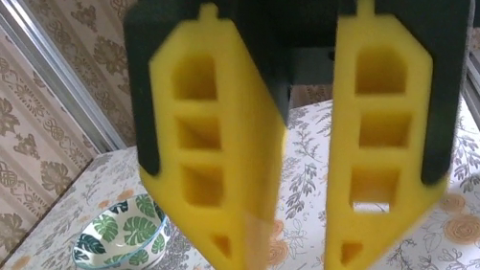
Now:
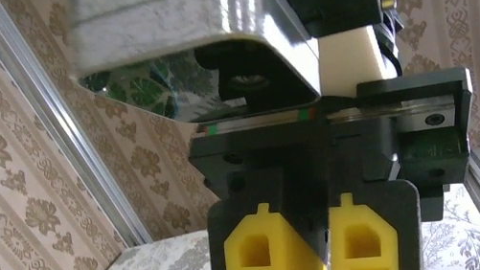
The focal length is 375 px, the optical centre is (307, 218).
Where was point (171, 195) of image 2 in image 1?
hidden
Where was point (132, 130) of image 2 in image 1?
[91, 16]
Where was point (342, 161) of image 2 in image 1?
moved
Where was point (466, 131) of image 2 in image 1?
moved
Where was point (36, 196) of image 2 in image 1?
out of view
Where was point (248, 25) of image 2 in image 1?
out of view
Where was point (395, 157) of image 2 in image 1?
out of view
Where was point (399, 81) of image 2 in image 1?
moved
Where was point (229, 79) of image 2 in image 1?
moved
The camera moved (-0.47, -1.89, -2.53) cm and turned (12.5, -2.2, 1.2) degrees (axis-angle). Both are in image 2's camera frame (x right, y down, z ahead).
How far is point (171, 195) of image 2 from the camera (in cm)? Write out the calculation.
Same point in image 1: hidden, so can't triangulate
Depth by eye ≈ 81.2 cm
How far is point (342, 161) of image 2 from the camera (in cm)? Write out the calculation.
Same point in image 1: it moved, so can't triangulate
Depth by eye ≈ 11.5 cm
